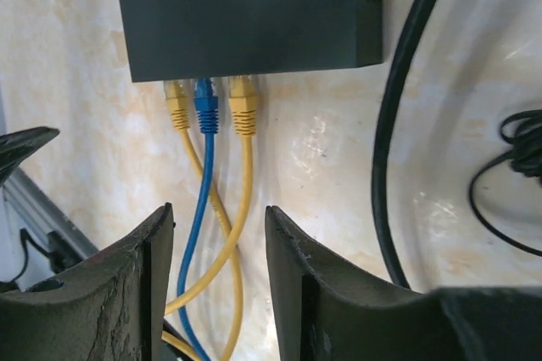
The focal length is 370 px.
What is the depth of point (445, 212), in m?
0.16
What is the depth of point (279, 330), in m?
0.11
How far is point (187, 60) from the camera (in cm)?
20.5
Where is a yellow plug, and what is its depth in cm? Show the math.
Position in the image: (242, 95)
Endpoints: (230, 106), (257, 106)
Span in the image = 257 - 230 = 27 px
Physical span: about 1.5 cm
Distance from the camera = focal length * physical span / span in the image = 370 * 1.5 / 27 = 20.6 cm
